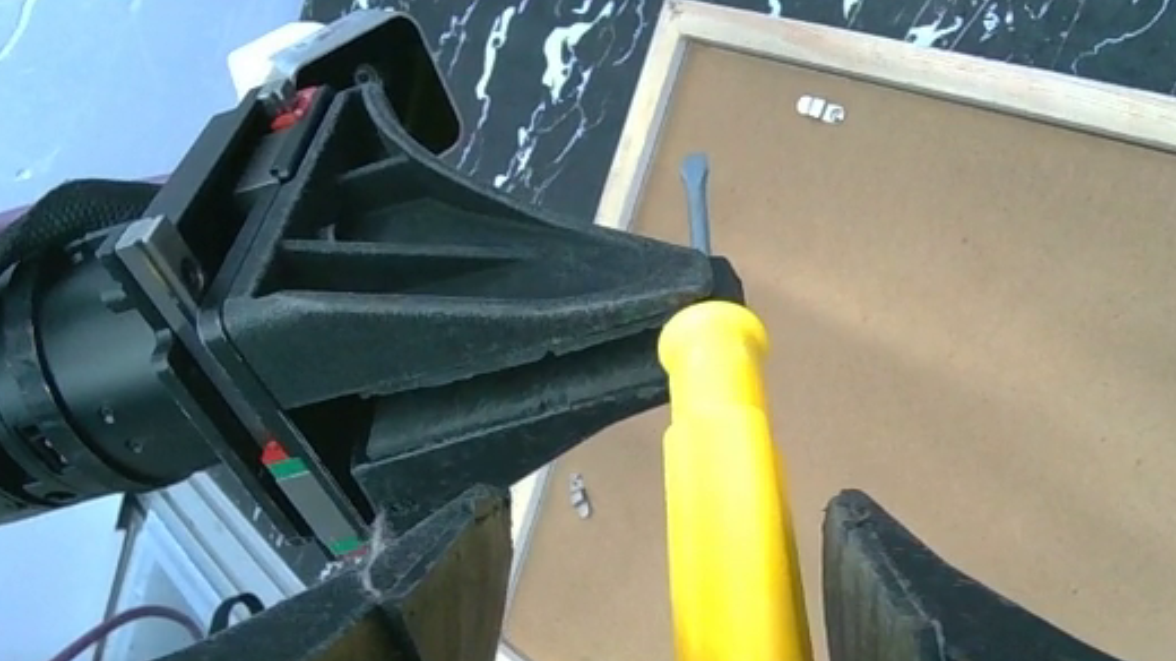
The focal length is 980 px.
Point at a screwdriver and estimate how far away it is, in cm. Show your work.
Location: (740, 619)
Edge pixels: (669, 558), (792, 540)
Apparent size = √((792 - 669)² + (558 - 540)²) = 124 px
Real size ≈ 1.7 cm
Distance = focal length × real size / apparent size = 980 × 1.7 / 124 = 13.4 cm
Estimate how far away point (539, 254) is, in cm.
18.8
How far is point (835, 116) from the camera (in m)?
0.399
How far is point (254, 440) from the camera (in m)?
0.184
